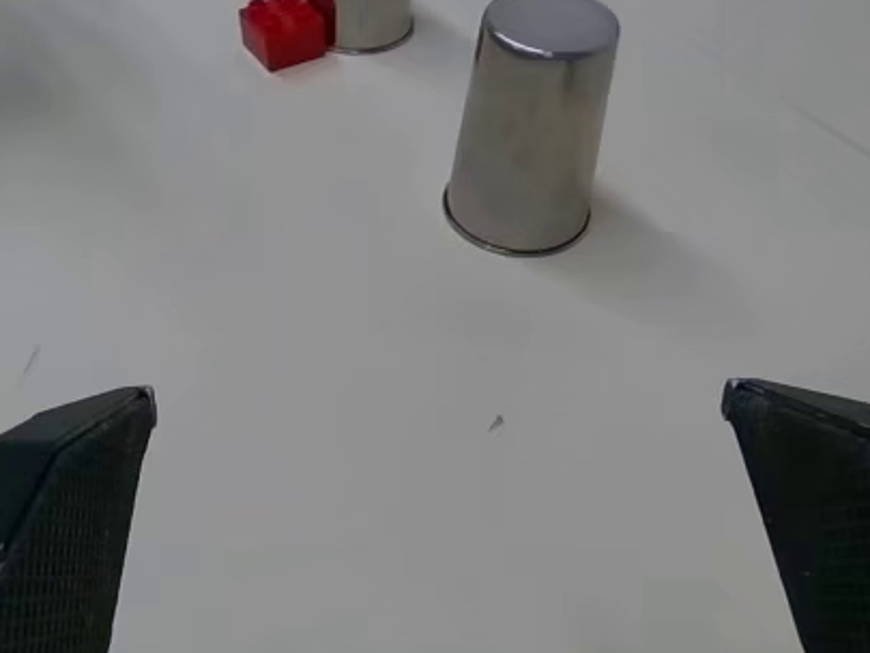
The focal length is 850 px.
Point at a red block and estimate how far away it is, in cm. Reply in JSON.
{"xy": [284, 33], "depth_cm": 38.6}
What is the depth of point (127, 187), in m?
0.338
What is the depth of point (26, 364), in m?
0.279
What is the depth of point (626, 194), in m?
0.337
